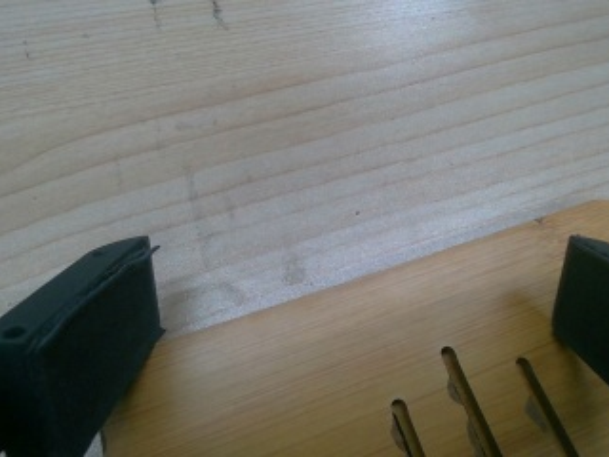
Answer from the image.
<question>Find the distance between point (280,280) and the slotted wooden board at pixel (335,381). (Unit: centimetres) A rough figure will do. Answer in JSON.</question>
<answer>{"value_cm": 3}</answer>
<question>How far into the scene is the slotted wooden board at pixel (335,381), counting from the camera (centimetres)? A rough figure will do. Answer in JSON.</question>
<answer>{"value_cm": 9}</answer>
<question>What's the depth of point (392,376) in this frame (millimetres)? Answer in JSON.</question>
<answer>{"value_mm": 90}</answer>
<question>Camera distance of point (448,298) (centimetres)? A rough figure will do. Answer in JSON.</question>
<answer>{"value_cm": 10}</answer>
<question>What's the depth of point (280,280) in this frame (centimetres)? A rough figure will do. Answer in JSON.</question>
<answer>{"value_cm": 11}</answer>
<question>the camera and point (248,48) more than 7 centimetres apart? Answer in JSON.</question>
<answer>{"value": true}</answer>
